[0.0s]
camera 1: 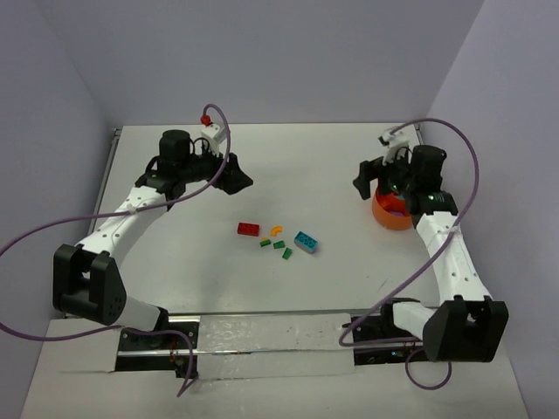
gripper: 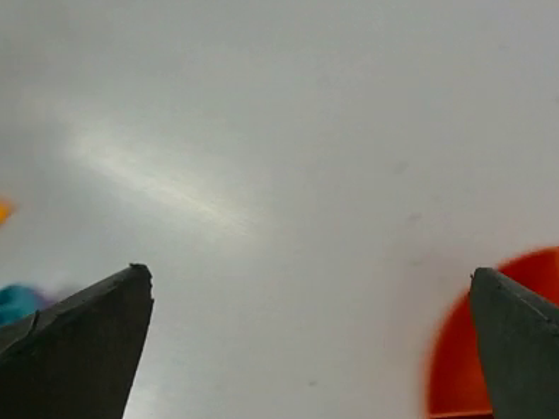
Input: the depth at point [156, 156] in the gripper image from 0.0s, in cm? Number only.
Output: 38.9
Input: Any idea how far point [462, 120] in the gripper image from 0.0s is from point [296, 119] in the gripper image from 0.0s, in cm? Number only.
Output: 11.3
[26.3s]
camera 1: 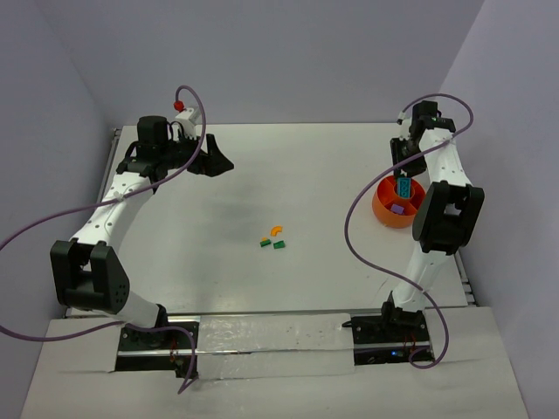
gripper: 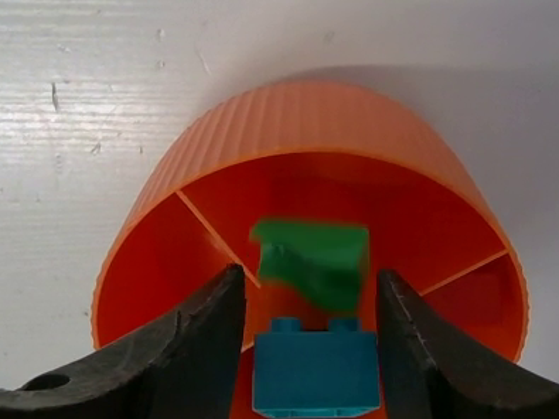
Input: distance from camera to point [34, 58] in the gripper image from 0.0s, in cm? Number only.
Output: 41.6
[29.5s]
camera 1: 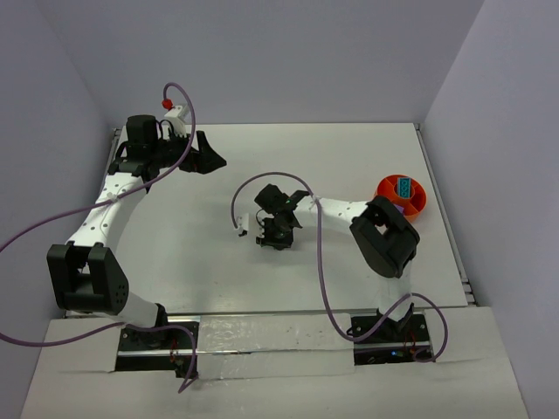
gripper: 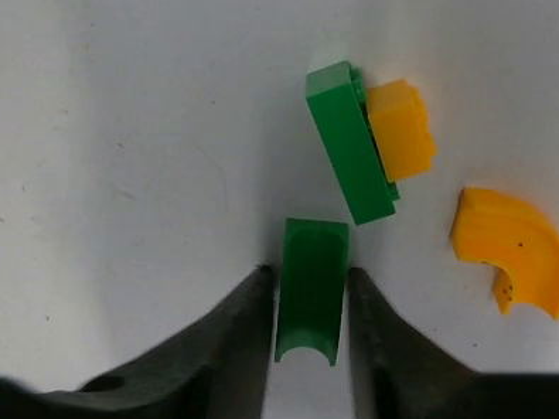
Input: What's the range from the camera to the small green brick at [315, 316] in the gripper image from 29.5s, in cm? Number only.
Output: 14.3
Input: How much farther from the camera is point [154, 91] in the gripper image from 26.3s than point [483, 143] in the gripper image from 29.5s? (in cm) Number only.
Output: 11.8
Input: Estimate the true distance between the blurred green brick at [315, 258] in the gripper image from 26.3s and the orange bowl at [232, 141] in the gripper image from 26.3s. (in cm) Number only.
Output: 4.3
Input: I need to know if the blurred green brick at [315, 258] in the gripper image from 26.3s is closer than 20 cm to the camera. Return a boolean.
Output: True
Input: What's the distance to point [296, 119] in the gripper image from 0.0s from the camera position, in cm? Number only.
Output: 38.3
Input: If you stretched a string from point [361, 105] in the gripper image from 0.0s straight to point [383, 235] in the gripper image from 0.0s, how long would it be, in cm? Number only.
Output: 9.2
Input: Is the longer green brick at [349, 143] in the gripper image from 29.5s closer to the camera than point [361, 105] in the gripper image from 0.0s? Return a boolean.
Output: True
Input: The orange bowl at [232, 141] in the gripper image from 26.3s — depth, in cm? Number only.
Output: 16.9
